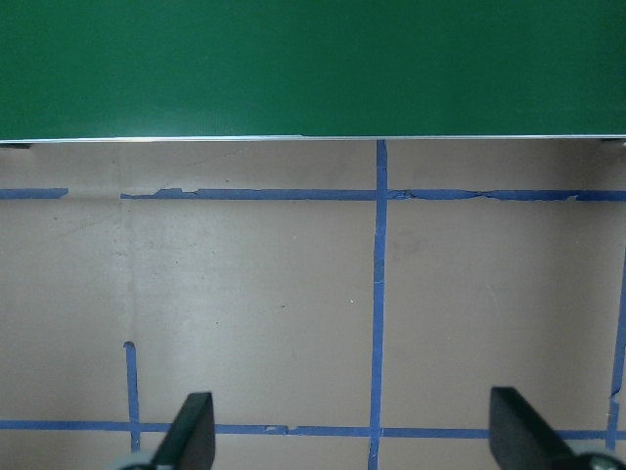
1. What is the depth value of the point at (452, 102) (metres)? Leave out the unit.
0.346
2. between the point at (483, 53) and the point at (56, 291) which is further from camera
point at (56, 291)
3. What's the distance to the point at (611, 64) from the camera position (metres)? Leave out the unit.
0.340
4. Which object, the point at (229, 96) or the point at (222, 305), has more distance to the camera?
point at (222, 305)
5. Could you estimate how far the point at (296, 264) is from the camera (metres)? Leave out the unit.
0.441
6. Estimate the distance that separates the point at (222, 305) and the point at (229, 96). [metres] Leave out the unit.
0.203
